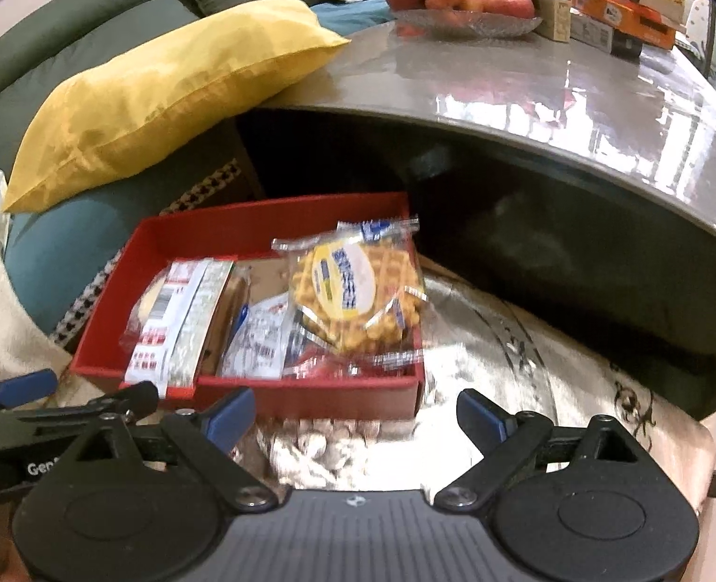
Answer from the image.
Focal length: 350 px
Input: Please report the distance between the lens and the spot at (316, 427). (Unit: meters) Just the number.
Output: 0.247
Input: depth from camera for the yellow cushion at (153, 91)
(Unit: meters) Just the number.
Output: 0.241
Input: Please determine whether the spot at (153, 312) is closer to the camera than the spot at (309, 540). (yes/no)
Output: no
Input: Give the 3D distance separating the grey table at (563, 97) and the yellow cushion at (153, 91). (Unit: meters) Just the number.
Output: 0.358
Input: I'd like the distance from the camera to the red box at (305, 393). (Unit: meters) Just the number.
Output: 0.209
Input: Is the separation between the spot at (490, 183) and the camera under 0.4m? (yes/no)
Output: yes
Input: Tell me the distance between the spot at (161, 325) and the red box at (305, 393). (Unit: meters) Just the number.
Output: 0.118
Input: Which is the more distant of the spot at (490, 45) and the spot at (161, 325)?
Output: spot at (490, 45)
